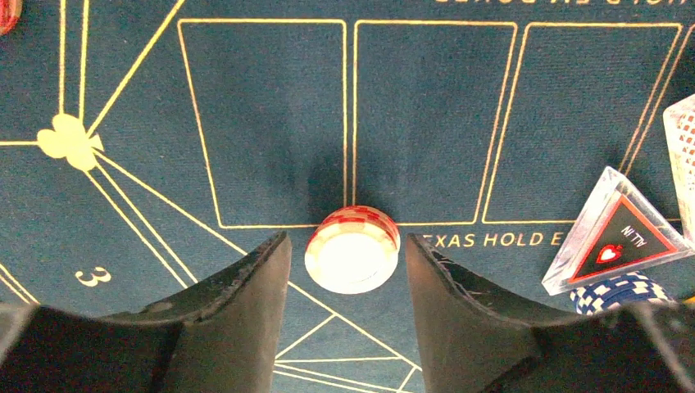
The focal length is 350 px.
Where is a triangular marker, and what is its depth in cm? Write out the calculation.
Position in the image: (624, 239)
Opposite edges: (568, 290), (653, 207)
Apparent size = √((653 − 568)² + (290 − 207)²) = 119 px
True size ≈ 5.6 cm
Depth = focal length × true size ÷ apparent size = 350 × 5.6 ÷ 119 = 16.5 cm
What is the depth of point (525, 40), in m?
0.131
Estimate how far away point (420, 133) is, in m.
0.148
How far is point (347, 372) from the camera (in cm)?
22.7
